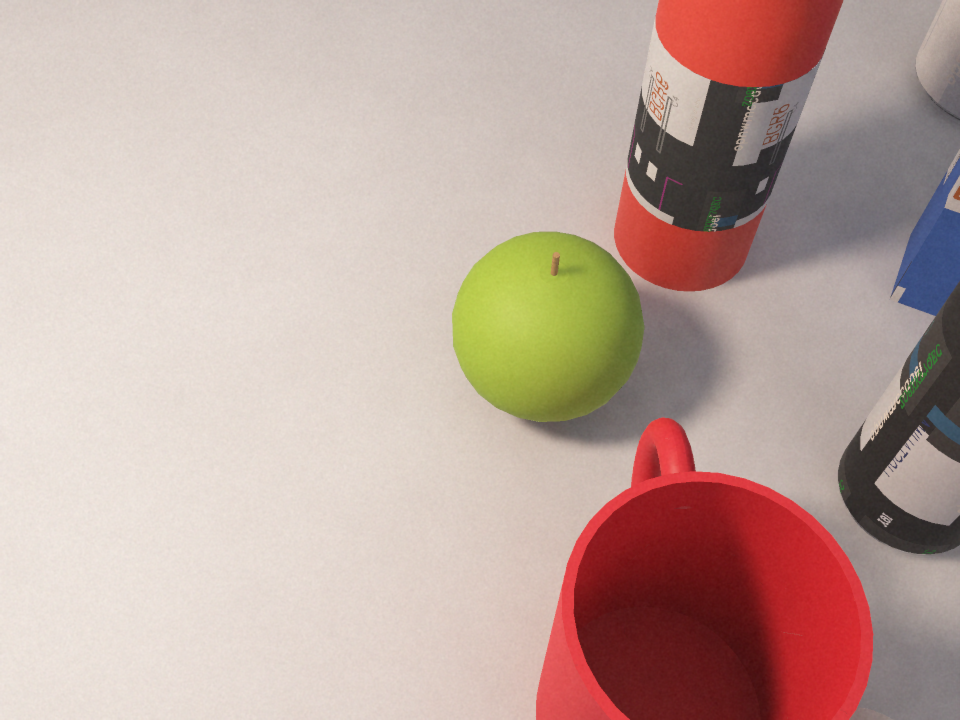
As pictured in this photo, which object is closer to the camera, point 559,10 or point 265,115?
point 265,115

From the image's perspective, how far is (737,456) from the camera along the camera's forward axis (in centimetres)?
39.7

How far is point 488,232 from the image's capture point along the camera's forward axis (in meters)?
0.456

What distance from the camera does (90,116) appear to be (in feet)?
1.612

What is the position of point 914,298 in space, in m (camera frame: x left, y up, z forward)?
(-0.184, 0.026, 0.432)

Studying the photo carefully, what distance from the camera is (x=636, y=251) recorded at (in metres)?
0.435

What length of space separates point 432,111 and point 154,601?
0.263 meters

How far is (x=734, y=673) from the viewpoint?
348 mm

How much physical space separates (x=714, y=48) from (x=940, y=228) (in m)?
0.130

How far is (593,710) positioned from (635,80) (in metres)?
0.348

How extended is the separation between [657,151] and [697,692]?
0.641ft

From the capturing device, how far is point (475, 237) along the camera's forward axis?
455 millimetres

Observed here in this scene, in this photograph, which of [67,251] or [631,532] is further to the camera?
[67,251]

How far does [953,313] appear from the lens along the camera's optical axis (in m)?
0.297

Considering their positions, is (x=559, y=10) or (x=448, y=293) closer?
(x=448, y=293)

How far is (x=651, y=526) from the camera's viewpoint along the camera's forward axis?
29.9cm

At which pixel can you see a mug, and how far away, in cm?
(704, 604), 34.4 cm

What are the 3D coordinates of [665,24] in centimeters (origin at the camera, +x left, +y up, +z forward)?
(-6.3, 11.4, 34.8)
